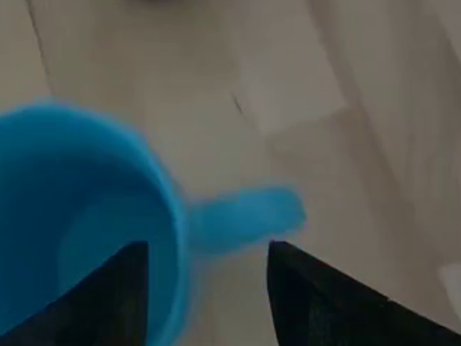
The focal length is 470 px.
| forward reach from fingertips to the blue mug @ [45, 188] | 7.7 cm |
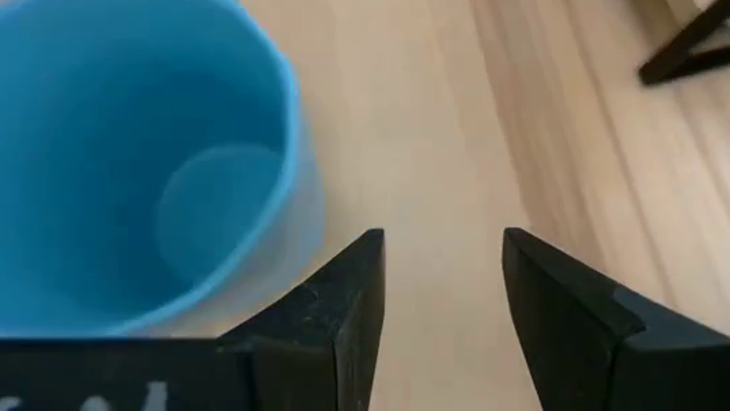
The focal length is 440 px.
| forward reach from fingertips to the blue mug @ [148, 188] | 6.2 cm |
